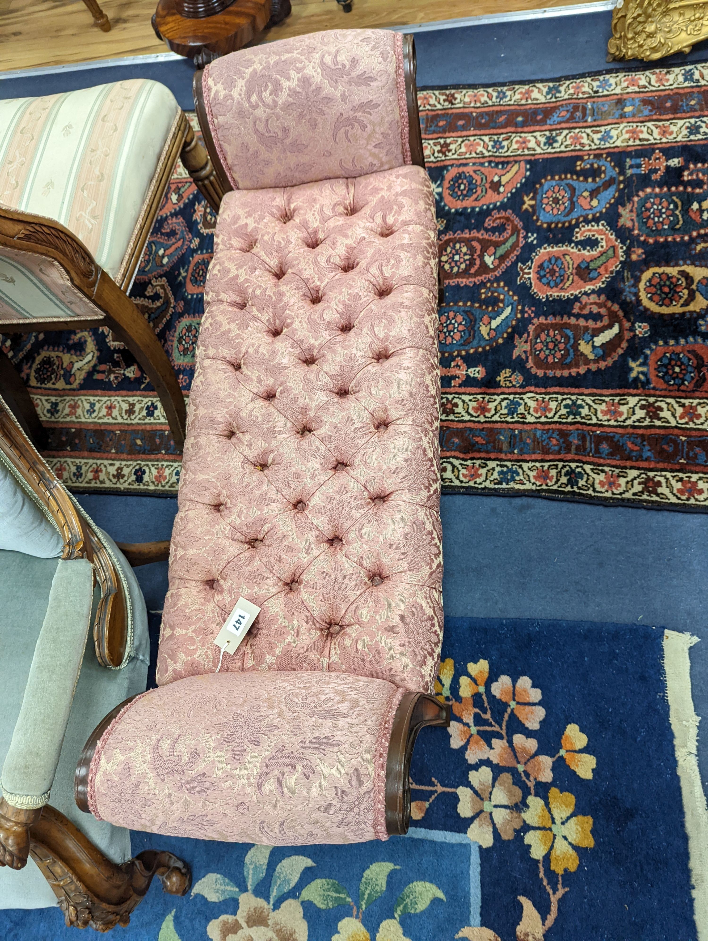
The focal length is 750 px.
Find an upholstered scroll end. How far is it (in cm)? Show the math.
Location: (307, 108)
Edges: (200, 123), (405, 93)
Size in pixels = sqrt((405 - 200)^2 + (123 - 93)^2) = 207 px
Real size: about 36.0 cm
Depth = focal length * real size / size in pixels = 750 * 36.0 / 207 = 130.4 cm
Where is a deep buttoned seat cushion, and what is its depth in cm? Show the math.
Location: (315, 437)
Edges: (296, 666), (334, 181)
Size in pixels = sqrt((334 - 296)^2 + (666 - 181)^2) = 486 px
Real size: about 78.1 cm
Depth = focal length * real size / size in pixels = 750 * 78.1 / 486 = 120.5 cm
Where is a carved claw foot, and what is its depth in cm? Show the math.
Location: (163, 871)
Edges: (131, 860), (191, 882)
Size in pixels = sqrt((191 - 131)^2 + (882 - 860)^2) = 64 px
Real size: about 10.8 cm
Depth = focal length * real size / size in pixels = 750 * 10.8 / 64 = 126.6 cm
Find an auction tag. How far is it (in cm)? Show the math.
Location: (237, 625)
Edges: (222, 650), (251, 601)
Size in pixels = sqrt((251 - 222)^2 + (650 - 601)^2) = 57 px
Real size: about 8.5 cm
Depth = focal length * real size / size in pixels = 750 * 8.5 / 57 = 111.8 cm
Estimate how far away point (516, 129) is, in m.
1.797
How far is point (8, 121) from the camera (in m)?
1.504
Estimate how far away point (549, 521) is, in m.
1.483
